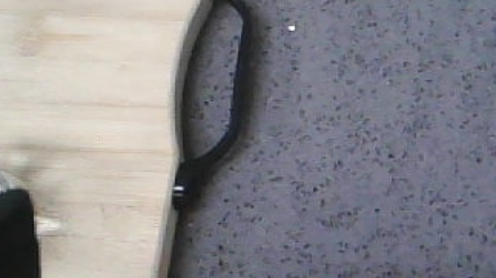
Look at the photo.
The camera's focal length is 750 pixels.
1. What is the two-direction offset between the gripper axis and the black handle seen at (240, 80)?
left: 35 mm, then down: 56 mm
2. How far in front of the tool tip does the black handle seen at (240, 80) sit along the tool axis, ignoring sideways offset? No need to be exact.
approx. 182 mm
